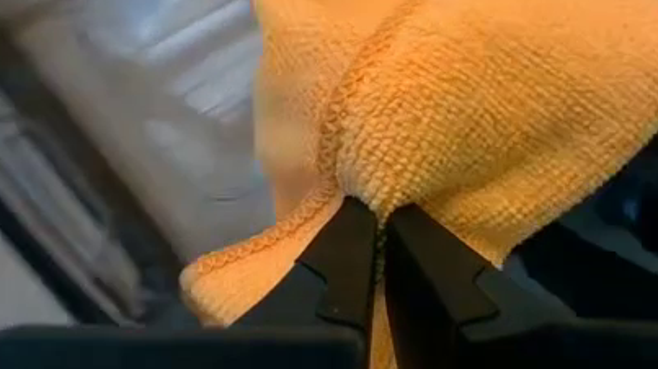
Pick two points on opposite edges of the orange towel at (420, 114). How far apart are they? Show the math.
Real size ≈ 8.9 cm
Endpoints: (256, 86), (635, 152)
Size in pixels = √((635 − 256)² + (152 − 86)²) = 385 px
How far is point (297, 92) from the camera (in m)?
0.120
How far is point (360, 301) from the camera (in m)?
0.064
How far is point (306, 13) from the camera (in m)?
0.126
